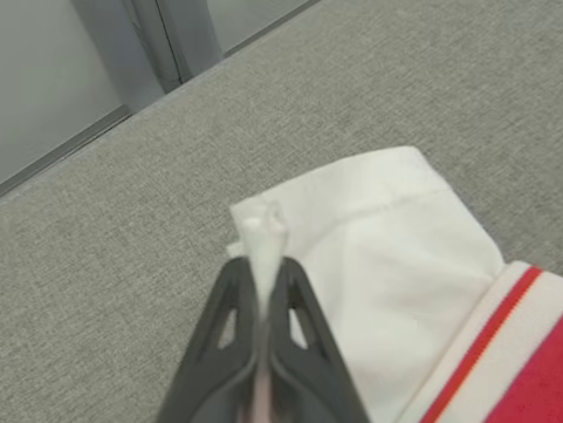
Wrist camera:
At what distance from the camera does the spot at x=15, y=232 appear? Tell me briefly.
Somewhere near 215 mm.
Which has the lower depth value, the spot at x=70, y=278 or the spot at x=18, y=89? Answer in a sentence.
The spot at x=70, y=278 sits closer.
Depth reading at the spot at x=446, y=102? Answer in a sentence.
It's about 224 mm away.
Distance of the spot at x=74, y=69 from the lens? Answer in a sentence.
I'd say 527 mm.
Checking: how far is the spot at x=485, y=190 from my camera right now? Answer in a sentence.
Its depth is about 201 mm.
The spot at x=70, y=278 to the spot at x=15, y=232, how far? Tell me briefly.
Somewhere around 38 mm.
